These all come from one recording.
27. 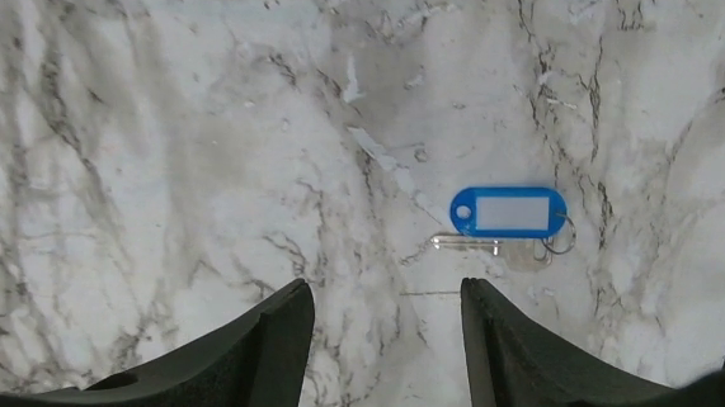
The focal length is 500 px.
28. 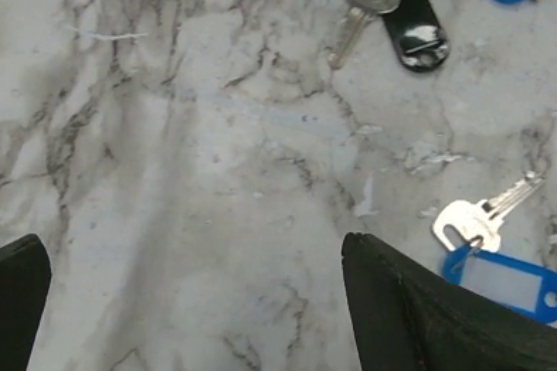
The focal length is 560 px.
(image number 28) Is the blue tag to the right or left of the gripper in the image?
Right.

